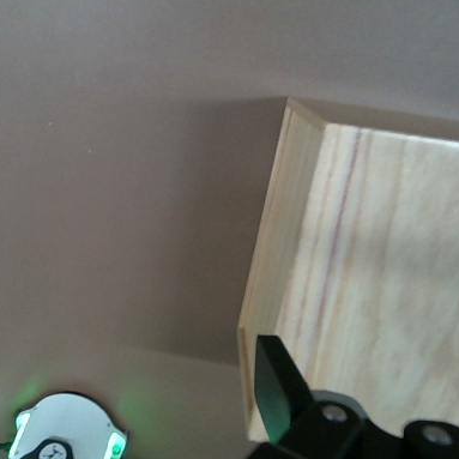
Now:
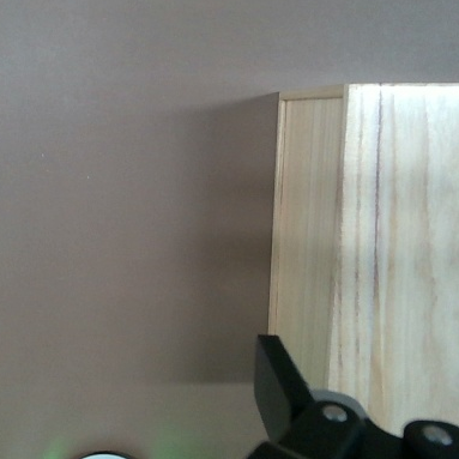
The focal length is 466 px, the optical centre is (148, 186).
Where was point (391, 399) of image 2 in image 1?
hidden
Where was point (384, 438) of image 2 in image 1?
on the gripper
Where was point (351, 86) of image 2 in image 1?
[328, 126]
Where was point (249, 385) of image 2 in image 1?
[214, 363]
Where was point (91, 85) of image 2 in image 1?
[103, 63]
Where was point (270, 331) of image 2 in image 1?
[240, 320]
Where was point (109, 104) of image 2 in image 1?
[118, 84]
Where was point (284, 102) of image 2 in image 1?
[290, 109]
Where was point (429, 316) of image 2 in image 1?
[368, 352]
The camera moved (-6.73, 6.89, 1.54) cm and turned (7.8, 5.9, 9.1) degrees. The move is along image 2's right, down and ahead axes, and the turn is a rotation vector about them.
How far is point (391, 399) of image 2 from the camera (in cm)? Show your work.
Same point in image 1: hidden, so can't triangulate
Depth ≈ 44.2 cm
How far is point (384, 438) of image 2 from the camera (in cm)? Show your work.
Same point in image 1: it moves with the camera, so can't triangulate
Depth ≈ 10.6 cm
